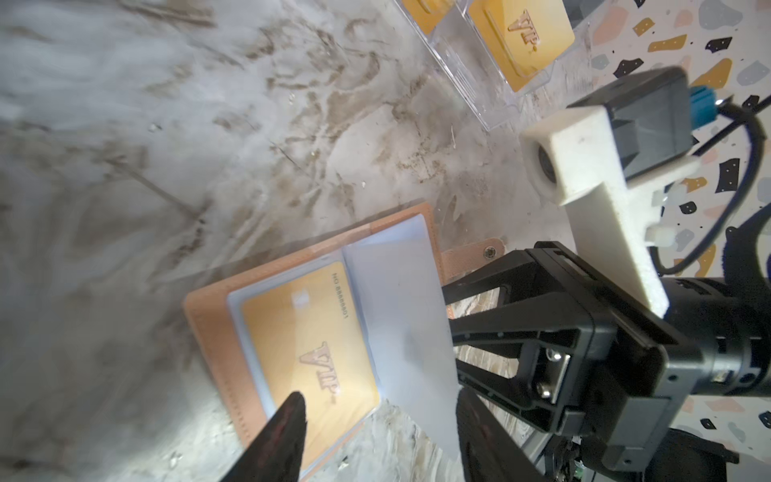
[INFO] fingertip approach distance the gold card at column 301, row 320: 2 in
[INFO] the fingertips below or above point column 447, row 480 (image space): above
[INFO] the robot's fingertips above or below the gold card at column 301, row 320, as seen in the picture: below
